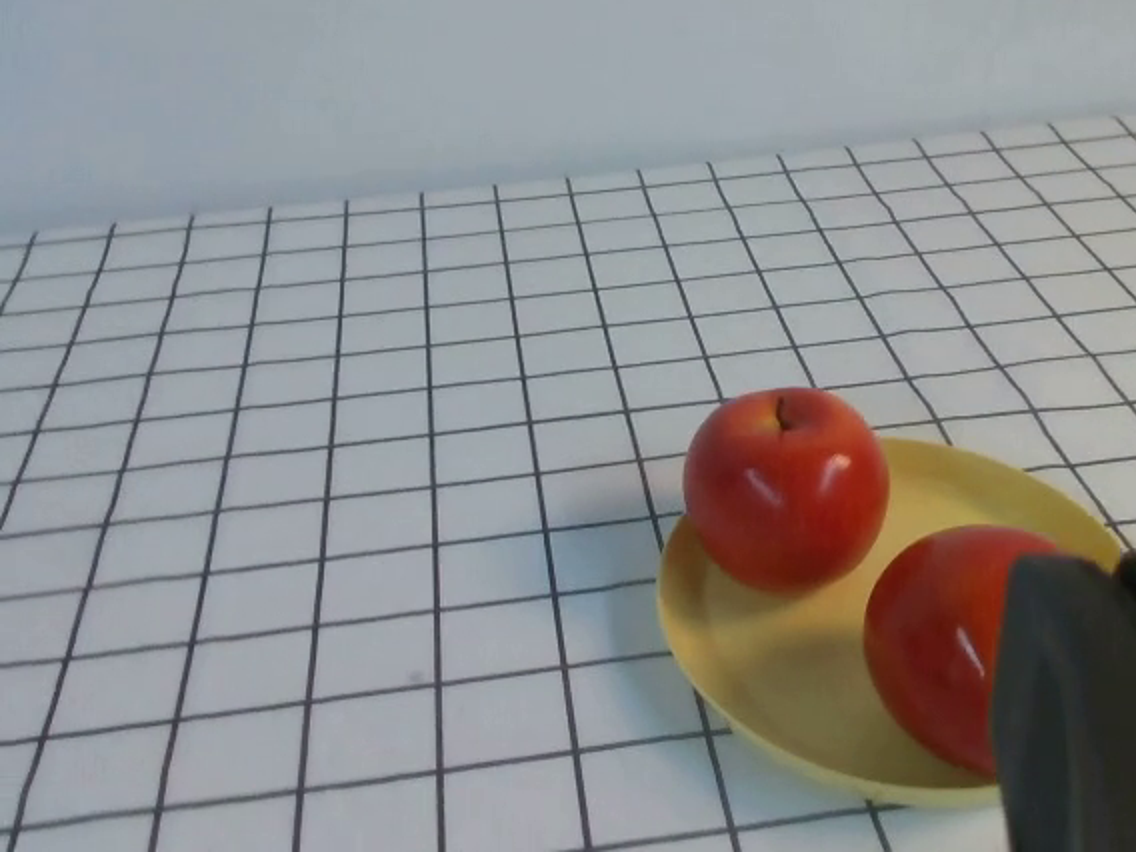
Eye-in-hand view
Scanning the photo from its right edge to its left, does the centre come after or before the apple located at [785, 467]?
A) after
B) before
A
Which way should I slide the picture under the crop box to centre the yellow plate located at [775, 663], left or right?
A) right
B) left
B
